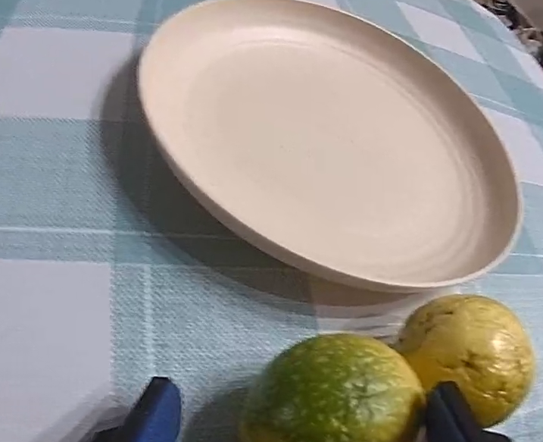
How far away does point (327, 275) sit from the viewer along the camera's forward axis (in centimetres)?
17.7

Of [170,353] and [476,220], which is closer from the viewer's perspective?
[170,353]

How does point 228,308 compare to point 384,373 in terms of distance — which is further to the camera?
point 228,308

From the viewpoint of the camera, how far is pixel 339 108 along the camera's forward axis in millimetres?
277

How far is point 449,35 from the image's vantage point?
44.7cm

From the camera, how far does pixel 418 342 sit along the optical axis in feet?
0.520

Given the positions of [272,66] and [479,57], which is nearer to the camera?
[272,66]

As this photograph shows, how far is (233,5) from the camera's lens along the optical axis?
0.891ft

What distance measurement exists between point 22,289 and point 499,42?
0.574m

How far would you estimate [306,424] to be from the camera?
0.117 metres

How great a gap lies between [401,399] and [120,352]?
0.323 feet

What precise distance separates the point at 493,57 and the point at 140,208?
43.8cm

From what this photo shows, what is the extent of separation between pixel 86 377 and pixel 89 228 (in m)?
0.063

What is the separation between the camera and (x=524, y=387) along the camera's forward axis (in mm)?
145

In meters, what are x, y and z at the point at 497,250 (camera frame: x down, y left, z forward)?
(0.013, -0.115, 0.218)

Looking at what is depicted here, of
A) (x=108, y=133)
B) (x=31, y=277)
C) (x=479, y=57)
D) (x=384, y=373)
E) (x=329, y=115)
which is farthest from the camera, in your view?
(x=479, y=57)

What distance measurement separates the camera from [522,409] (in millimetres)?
195

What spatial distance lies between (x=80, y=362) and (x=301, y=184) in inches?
5.25

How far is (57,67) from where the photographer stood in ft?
0.767

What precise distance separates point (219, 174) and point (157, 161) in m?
0.031

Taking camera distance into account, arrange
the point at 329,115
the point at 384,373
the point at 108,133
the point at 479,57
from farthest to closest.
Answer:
the point at 479,57, the point at 329,115, the point at 108,133, the point at 384,373

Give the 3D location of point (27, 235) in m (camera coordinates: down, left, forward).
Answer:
(0.004, 0.100, 0.172)

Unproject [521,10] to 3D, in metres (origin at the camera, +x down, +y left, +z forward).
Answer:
(-1.329, -1.483, 2.340)
